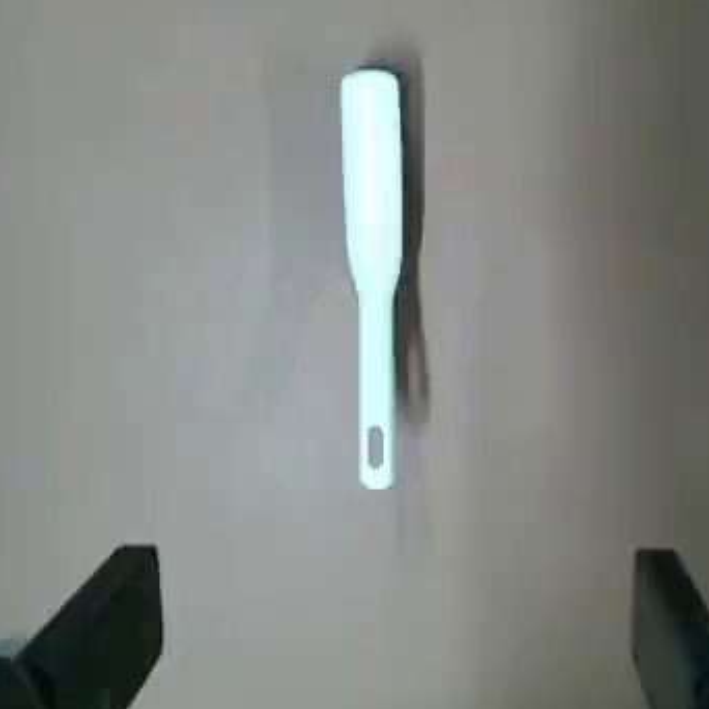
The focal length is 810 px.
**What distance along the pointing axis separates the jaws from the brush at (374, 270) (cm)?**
39.4 cm

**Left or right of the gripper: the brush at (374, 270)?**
left

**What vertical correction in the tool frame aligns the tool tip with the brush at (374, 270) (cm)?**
up 2.2 cm

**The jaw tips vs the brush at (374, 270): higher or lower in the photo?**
lower

